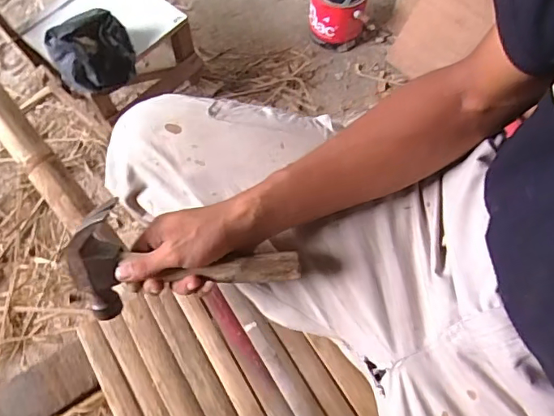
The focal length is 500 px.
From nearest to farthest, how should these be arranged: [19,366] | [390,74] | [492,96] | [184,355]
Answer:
[492,96] < [184,355] < [19,366] < [390,74]

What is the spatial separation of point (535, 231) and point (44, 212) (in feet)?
3.518

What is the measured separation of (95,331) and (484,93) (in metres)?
0.456

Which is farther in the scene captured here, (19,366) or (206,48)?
(206,48)

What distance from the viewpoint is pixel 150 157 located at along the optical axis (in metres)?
0.543

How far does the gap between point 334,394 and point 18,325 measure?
0.748m

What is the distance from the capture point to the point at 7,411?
0.526 m

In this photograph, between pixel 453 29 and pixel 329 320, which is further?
pixel 453 29

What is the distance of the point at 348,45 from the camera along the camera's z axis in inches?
54.34

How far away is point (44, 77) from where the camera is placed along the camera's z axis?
4.204ft

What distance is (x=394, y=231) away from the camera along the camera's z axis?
0.493m

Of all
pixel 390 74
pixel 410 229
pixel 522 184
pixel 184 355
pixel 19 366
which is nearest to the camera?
pixel 522 184

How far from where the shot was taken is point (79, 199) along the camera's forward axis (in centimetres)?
99.4

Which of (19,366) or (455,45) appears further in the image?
(455,45)

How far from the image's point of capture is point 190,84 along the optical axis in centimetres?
131.3

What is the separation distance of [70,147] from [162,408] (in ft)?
2.830

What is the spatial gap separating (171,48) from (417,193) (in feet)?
3.235

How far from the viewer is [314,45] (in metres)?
1.390

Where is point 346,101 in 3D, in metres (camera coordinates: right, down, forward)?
(0.186, -0.284, 1.322)

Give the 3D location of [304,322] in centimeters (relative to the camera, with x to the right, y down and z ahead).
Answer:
(2.8, 11.8, 51.6)

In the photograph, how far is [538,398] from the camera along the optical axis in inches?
14.57

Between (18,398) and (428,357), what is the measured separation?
0.422 m

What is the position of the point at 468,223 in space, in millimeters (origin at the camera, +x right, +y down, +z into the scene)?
(164, 13, 426)
